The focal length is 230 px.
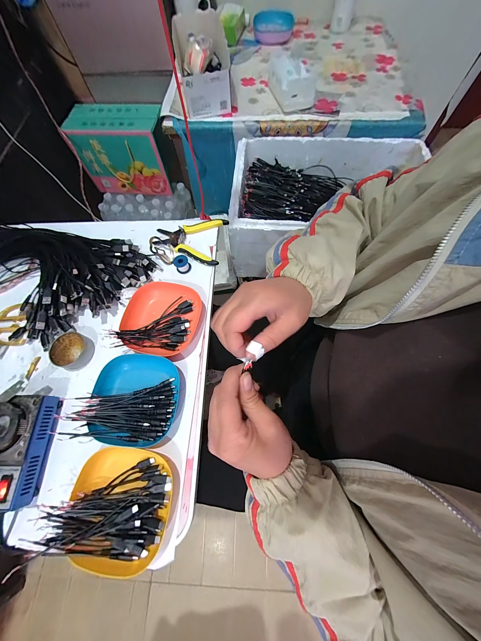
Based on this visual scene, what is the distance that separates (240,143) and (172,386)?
690mm

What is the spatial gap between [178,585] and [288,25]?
181.7 cm

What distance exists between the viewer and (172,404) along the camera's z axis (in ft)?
1.228

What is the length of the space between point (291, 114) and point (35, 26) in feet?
2.557

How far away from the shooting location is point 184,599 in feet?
2.204

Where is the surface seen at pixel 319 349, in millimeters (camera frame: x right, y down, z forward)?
(128, 47, 371)

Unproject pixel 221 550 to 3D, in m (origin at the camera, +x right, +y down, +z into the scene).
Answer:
(-0.058, 0.712, 0.713)

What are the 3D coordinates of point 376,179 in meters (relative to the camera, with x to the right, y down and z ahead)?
(0.179, -0.186, 0.305)

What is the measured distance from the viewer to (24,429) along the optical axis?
35.1 cm

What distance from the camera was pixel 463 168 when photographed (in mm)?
184

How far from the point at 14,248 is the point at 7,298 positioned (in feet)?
0.347

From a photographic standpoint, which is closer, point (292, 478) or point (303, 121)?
point (292, 478)

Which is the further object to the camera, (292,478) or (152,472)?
(152,472)

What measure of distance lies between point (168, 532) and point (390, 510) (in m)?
0.290

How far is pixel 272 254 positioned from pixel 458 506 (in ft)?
0.869

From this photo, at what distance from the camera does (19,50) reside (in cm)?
63.1

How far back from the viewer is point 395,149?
2.159ft

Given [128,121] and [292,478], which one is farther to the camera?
[128,121]

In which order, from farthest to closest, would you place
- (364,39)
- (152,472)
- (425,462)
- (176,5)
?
(364,39)
(176,5)
(152,472)
(425,462)

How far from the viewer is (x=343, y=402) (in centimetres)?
26.4

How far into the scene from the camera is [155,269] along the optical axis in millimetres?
488

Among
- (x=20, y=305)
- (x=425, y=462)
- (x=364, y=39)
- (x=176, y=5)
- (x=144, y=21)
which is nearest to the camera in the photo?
(x=425, y=462)

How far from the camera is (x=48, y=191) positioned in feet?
2.345
